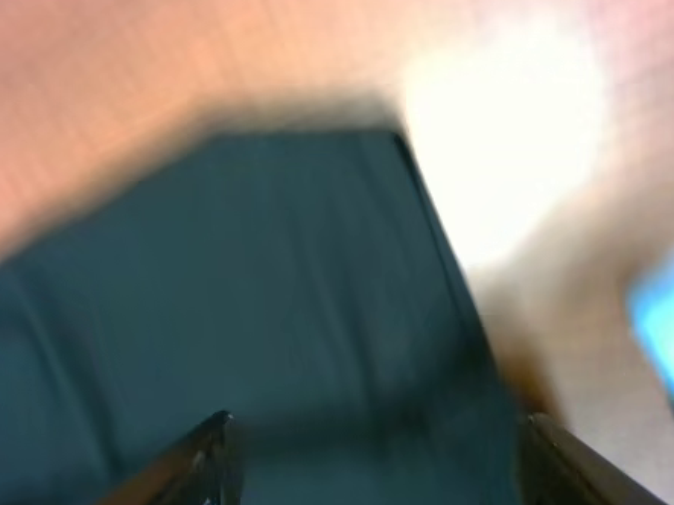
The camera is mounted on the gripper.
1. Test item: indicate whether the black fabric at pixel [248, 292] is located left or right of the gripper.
left
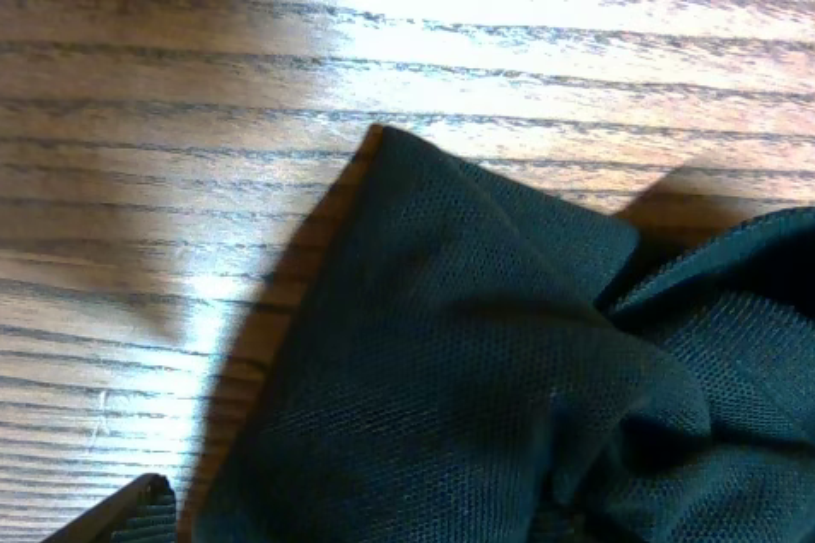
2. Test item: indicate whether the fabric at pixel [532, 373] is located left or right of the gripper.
right
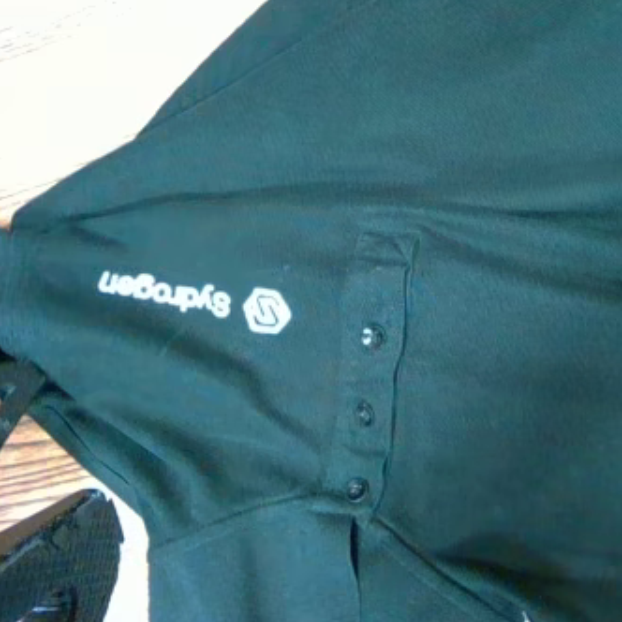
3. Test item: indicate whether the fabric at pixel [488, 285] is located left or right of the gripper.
right
